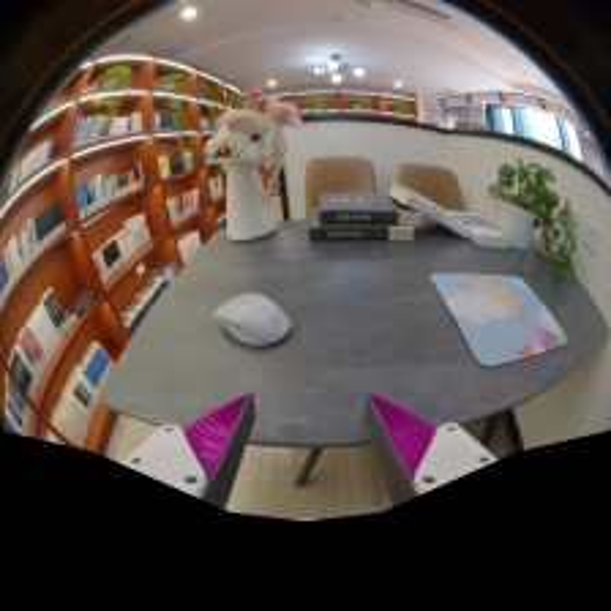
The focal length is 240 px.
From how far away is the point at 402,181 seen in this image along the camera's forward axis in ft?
3.258

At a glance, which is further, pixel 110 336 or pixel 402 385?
pixel 110 336

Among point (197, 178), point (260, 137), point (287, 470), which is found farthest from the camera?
point (197, 178)

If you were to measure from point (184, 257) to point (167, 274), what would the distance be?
0.383 metres

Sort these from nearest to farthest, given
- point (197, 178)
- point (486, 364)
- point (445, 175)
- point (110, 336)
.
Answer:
point (486, 364) < point (445, 175) < point (110, 336) < point (197, 178)

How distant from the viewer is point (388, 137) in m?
1.171

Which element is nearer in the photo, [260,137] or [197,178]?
[260,137]

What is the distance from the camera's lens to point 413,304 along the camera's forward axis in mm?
317

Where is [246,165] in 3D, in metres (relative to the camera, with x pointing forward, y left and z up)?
(0.458, 0.133, 0.314)

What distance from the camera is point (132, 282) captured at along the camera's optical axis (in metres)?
1.459

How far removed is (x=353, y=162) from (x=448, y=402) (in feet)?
4.506

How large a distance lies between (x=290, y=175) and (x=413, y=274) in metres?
1.296

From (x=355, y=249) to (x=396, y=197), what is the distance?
0.684 feet

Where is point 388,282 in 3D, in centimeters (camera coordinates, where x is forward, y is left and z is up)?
(36.6, -13.2, 3.6)

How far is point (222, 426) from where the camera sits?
0.109 meters

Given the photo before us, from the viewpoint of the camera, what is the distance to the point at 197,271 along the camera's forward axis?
45.4cm

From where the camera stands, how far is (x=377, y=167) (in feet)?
4.278

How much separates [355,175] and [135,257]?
151.4 cm

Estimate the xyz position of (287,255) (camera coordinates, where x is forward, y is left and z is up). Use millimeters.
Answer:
(468, 37, 99)

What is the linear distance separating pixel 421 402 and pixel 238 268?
1.245 ft

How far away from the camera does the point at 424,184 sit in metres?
0.992

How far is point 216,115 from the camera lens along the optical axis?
212.8cm
